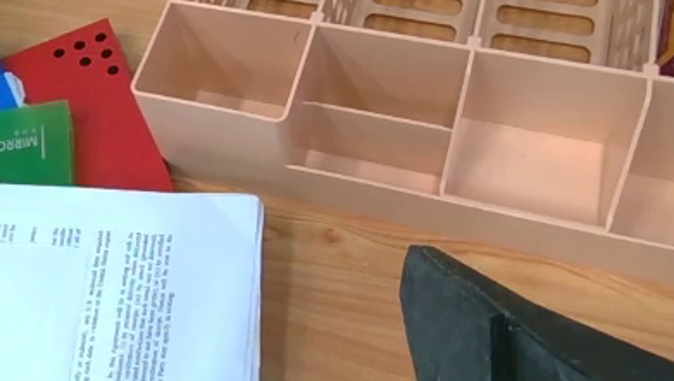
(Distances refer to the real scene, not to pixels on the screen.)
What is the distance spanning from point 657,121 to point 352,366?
7.67 inches

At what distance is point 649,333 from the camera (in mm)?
407

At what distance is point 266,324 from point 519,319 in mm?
314

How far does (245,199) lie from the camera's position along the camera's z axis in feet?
1.32

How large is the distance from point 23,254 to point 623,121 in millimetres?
318

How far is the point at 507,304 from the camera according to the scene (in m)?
0.11

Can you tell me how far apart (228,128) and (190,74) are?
71 millimetres

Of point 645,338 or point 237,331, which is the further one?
point 645,338

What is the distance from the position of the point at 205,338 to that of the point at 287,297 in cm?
5.7

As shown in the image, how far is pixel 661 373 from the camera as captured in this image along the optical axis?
0.289 feet

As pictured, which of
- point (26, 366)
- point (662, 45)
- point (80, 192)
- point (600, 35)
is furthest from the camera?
point (600, 35)

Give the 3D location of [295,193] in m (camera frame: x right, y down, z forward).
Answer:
(-0.025, 0.002, 0.431)

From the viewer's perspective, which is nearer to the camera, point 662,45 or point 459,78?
point 459,78

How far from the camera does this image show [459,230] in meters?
0.42

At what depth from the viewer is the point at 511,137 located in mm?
426

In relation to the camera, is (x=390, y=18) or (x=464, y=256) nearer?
(x=464, y=256)

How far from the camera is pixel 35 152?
41.4cm

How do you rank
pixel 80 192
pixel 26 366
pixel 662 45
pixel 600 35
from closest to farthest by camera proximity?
pixel 26 366, pixel 80 192, pixel 662 45, pixel 600 35

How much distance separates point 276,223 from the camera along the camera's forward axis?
0.43 meters

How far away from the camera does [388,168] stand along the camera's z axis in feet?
1.43

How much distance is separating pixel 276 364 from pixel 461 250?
12.0 cm

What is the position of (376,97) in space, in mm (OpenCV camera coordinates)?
(21, -54, 433)

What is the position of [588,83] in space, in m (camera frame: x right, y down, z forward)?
(0.119, -0.052, 0.380)
